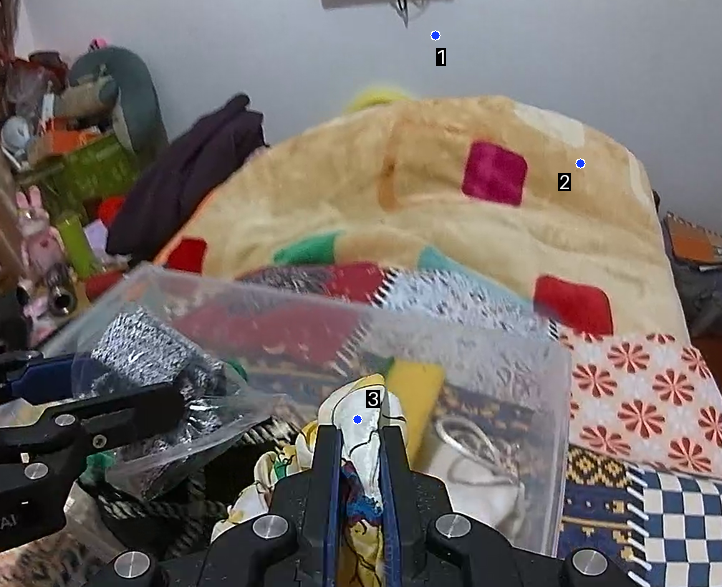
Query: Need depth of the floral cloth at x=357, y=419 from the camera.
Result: about 0.12 m
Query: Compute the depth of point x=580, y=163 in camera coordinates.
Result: about 0.57 m
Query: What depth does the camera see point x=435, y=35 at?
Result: about 1.19 m
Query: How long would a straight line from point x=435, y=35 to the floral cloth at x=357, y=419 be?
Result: about 1.37 m
